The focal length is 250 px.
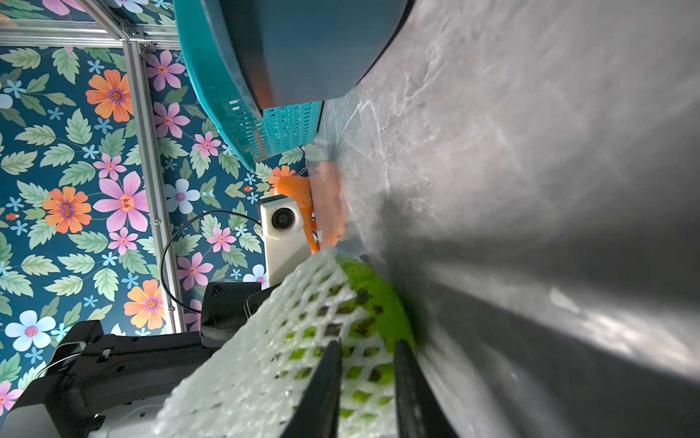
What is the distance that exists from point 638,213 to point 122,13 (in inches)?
35.71

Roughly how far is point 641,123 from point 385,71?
0.10m

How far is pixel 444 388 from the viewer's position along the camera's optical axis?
11.3 centimetres

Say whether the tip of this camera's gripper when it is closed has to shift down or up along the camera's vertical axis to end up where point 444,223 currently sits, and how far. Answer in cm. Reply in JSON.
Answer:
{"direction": "up", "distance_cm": 4.7}

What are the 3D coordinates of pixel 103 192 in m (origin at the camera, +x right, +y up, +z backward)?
(-0.651, 0.049, -0.615)

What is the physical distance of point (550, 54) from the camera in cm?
5.0

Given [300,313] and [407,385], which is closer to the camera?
[407,385]

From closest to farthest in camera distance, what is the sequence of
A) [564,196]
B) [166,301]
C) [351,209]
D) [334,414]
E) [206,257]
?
[564,196] < [334,414] < [351,209] < [166,301] < [206,257]

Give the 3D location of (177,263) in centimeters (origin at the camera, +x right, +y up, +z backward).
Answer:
(-50.2, -12.7, -66.5)

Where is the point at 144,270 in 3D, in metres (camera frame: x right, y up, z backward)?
(-0.573, -0.139, -0.642)

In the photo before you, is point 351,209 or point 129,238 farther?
point 129,238

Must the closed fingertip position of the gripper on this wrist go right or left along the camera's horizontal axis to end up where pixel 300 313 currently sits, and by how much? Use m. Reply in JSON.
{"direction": "left", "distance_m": 0.030}

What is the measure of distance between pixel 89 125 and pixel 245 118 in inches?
26.77

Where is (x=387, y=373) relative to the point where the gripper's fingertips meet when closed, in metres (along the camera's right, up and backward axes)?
(0.010, -0.012, -0.007)

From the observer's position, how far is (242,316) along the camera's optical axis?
0.28 metres

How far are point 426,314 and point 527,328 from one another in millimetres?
57

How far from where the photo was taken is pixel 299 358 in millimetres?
104

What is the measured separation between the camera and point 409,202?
118mm

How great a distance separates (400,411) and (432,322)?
44 mm

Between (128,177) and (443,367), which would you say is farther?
(128,177)

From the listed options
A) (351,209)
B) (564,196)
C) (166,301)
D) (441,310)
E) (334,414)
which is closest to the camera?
(564,196)

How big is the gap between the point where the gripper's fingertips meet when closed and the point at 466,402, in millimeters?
46

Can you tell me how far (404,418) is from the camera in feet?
0.24

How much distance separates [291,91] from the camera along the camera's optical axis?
0.12 metres

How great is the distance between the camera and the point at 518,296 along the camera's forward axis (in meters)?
0.07

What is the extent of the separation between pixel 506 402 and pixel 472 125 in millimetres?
81

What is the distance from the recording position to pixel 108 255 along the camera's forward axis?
0.62 m
